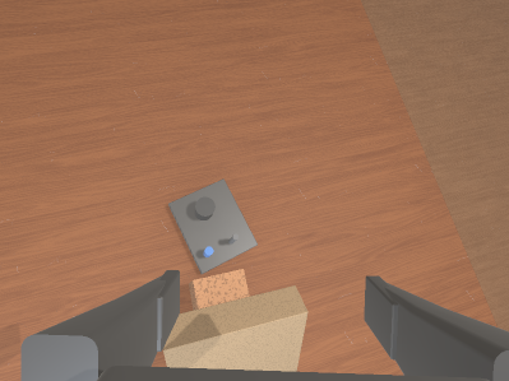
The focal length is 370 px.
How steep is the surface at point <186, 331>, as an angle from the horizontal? approx. 37°
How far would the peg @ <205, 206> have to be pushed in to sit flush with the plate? approx. 0.027 m
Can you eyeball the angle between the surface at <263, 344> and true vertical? approx. 37°
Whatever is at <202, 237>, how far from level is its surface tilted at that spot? approx. 0°
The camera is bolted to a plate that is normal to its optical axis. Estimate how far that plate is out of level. approx. 20°
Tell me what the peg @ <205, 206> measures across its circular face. approx. 0.024 m
